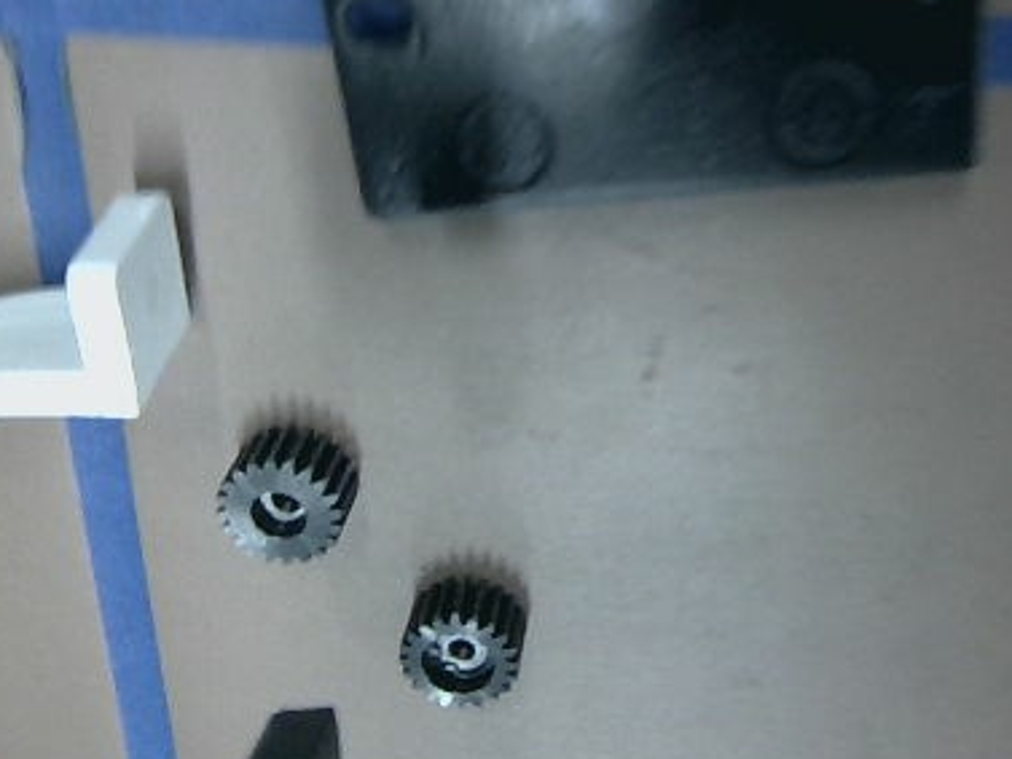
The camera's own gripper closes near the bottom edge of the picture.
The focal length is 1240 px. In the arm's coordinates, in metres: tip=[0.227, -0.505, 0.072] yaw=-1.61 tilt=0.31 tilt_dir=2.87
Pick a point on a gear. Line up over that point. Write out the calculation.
Gear: at (291, 486)
Where the gripper would land: (713, 427)
Offset right in the picture ≈ -0.079 m
Offset up in the picture ≈ -0.010 m
Picture right, in the arm's axes = (cos(yaw), sin(yaw)) = (cos(-1.61), sin(-1.61)) = (-0.039, -0.999)
Picture up, in the arm's axes = (-sin(yaw), cos(yaw)) = (0.999, -0.039)
Move = offset right × picture right + offset up × picture up = -0.079 × (-0.039, -0.999) + (-0.010) × (0.999, -0.039) = (-0.007, 0.079) m
Goal = tip + move = (0.227, -0.505) + (-0.007, 0.079) = (0.220, -0.426) m
Length of the move = √((-0.007)² + 0.079²) = 0.079 m
Already lined up (within 0.02 m)? 0.079 ≥ 0.02, so no
